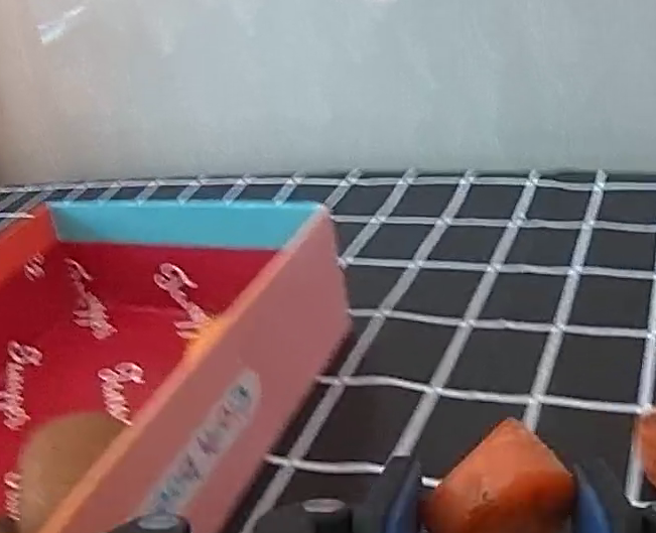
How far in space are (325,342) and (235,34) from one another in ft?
1.004

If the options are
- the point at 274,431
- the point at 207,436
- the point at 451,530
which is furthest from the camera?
the point at 274,431

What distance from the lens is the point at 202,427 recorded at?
0.220 meters

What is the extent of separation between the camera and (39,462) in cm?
20.7

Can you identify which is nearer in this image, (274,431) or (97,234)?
(274,431)

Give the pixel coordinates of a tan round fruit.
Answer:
(64, 469)

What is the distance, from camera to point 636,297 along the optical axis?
0.297m

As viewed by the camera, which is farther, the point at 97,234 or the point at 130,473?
the point at 97,234

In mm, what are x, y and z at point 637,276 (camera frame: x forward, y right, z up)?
(311, 135, -4)

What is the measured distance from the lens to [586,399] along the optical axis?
9.79 inches

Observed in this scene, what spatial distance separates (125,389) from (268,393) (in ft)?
0.283

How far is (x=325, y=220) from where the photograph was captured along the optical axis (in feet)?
0.953

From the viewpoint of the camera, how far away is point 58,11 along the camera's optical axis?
0.582 metres

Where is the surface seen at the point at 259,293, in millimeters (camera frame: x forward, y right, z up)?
(247, -23, -9)

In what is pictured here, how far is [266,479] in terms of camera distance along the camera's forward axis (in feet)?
0.818

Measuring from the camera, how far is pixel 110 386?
31.5 centimetres

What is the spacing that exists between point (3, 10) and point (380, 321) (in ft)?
1.641

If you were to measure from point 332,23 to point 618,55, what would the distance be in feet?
0.620
